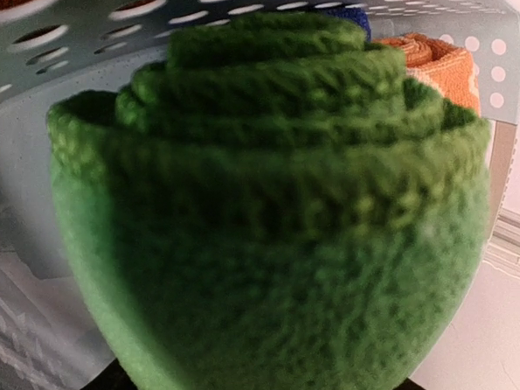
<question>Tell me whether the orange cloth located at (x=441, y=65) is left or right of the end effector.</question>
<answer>right</answer>
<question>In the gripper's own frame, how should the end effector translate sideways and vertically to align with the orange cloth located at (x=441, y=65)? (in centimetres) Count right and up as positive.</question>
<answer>(7.7, 9.4)</answer>
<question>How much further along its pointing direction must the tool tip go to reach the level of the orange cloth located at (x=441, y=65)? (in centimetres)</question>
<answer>4.3</answer>
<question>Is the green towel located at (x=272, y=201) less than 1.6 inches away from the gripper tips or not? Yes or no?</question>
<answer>no</answer>
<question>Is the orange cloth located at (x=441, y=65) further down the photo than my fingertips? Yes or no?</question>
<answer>no</answer>
